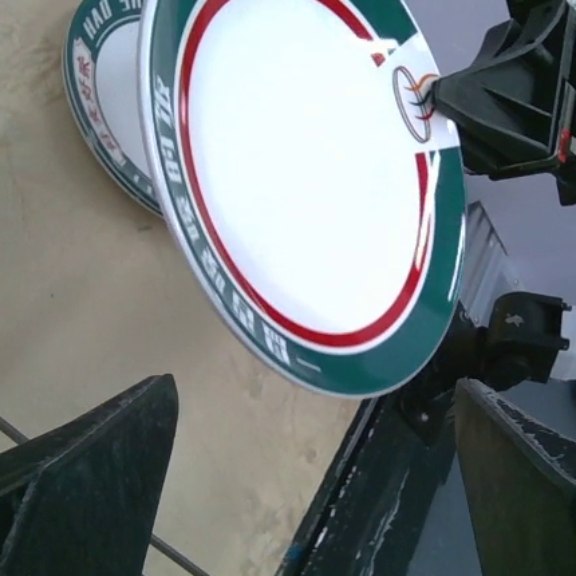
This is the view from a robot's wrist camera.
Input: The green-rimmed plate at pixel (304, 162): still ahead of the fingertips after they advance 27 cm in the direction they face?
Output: Nope
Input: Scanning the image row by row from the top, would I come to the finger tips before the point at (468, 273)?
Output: Nope
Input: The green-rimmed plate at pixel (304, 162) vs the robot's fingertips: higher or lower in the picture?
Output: Higher
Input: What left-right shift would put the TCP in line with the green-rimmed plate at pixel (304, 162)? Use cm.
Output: 0.9 cm left
